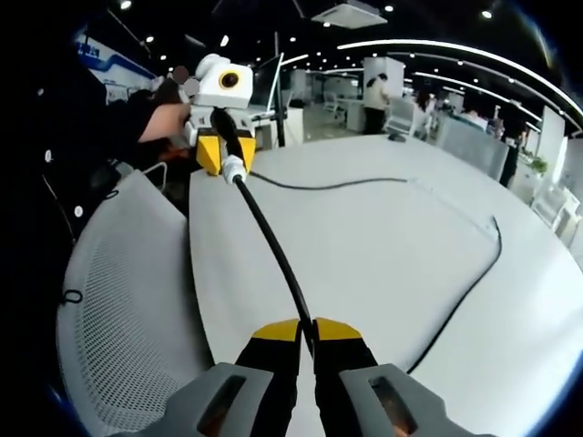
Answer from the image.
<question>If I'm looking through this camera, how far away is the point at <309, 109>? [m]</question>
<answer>4.55 metres.</answer>
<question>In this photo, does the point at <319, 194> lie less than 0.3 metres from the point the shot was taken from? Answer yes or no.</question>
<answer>No.</answer>
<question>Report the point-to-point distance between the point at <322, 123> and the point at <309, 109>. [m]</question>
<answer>0.74 metres.</answer>
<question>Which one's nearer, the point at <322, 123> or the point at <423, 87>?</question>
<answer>The point at <423, 87>.</answer>
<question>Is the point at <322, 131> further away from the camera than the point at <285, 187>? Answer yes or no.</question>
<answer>Yes.</answer>
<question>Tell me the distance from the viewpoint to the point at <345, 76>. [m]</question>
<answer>4.06 metres.</answer>
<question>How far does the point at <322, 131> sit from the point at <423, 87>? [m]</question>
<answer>2.45 metres.</answer>
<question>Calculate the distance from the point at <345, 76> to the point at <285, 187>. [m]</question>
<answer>5.61 metres.</answer>
